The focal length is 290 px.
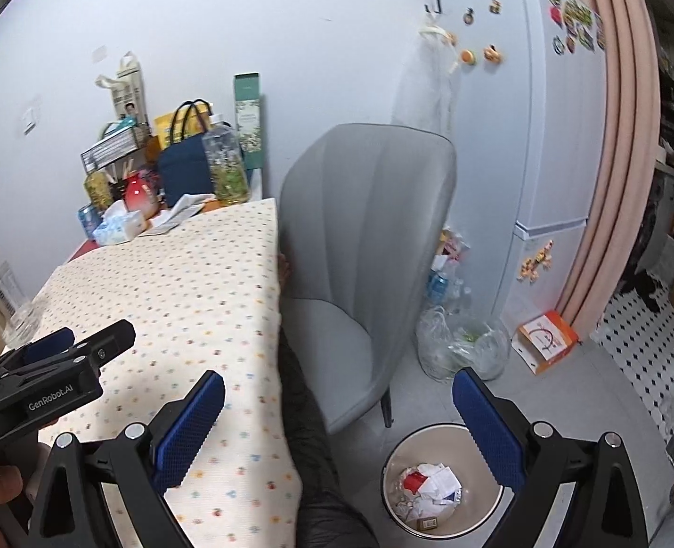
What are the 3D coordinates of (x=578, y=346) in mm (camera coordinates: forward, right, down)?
(1001, 1165, 329)

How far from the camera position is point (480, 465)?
0.455m

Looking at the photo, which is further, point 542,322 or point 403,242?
point 542,322

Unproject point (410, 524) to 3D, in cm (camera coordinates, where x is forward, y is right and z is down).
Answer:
(47.9, 17.8, 59.4)

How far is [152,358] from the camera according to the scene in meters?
0.289

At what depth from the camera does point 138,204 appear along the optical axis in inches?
25.20

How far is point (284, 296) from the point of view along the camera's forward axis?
0.817 metres

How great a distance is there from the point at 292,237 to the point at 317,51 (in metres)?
0.721

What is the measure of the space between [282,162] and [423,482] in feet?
3.745

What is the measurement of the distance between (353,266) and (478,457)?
52.6cm

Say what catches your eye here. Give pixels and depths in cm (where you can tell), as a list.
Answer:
- grey chair (366, 248): 62.9 cm
- plastic bag (460, 347): 91.8 cm
- fridge (526, 153): 66.1 cm
- round trash bin (396, 507)

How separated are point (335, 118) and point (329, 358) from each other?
0.856 m

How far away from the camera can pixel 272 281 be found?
427mm

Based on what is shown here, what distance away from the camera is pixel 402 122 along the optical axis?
1.008m

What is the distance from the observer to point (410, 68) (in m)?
0.892

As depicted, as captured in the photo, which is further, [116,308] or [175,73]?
[175,73]

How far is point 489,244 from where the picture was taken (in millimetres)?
959

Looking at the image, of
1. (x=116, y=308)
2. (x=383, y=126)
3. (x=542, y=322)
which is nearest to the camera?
(x=116, y=308)
